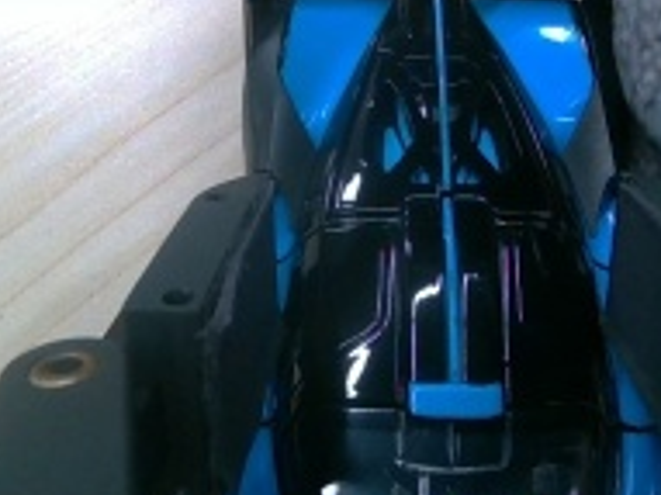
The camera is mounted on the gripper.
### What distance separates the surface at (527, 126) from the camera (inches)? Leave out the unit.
3.9

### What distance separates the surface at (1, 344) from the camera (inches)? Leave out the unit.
5.3

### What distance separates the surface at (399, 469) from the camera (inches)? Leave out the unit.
3.3

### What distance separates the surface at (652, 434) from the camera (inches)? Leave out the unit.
3.4

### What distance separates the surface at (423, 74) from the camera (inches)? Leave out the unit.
4.0

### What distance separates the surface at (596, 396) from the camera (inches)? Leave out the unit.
3.4

